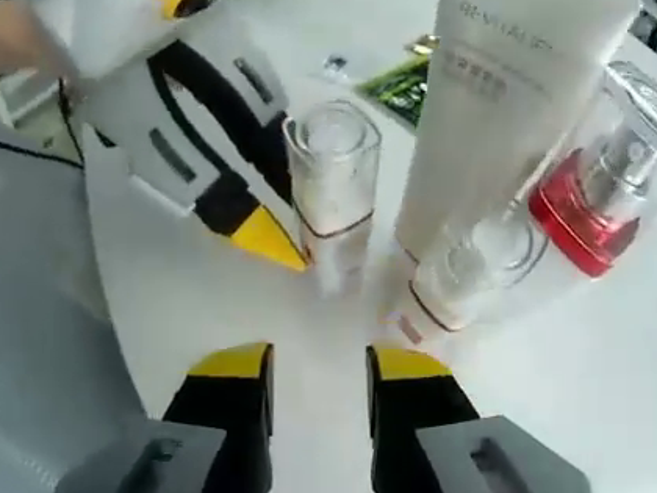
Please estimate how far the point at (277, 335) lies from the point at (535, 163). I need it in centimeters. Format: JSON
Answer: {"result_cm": 16.2}
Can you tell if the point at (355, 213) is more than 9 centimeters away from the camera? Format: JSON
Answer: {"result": true}
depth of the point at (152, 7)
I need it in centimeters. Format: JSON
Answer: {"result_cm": 6.2}
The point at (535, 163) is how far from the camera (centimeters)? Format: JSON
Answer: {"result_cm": 8.7}
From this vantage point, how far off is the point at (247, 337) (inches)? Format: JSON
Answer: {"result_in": 7.6}
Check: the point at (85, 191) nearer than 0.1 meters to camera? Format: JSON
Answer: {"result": false}
